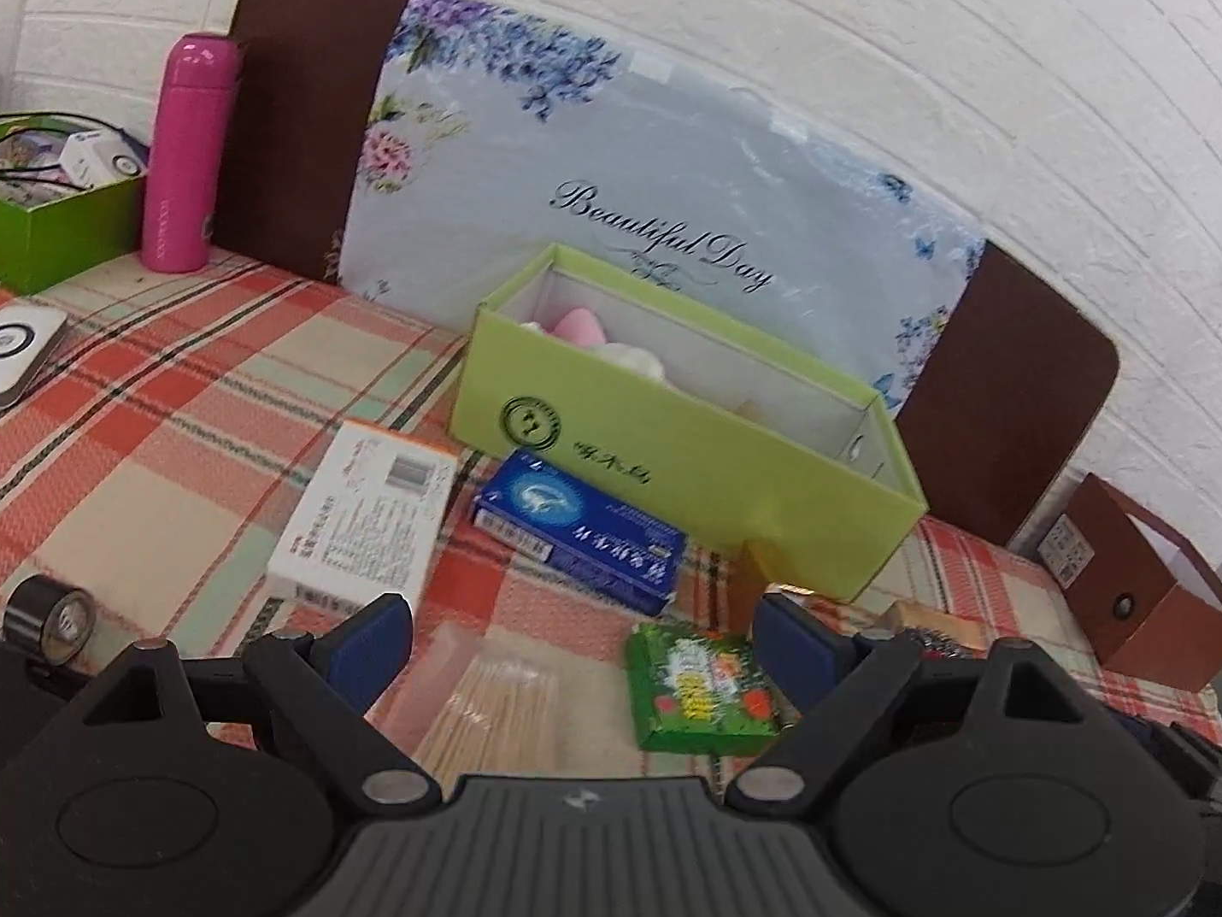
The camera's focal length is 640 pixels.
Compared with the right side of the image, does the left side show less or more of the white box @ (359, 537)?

More

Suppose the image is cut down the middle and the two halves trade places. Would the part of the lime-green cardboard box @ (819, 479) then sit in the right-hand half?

No

